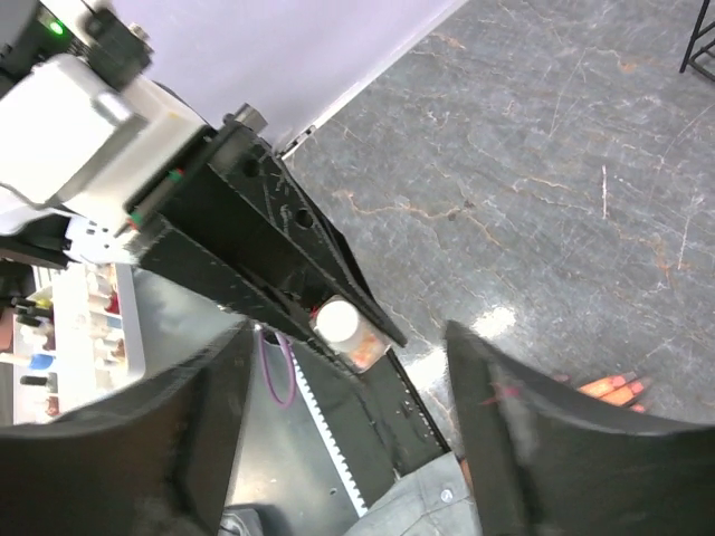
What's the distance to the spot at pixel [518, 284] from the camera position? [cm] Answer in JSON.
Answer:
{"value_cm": 51.1}
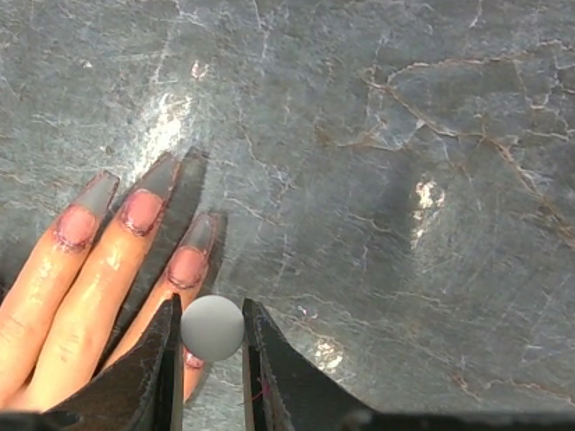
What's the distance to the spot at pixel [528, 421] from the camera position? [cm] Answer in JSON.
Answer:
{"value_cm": 3.6}
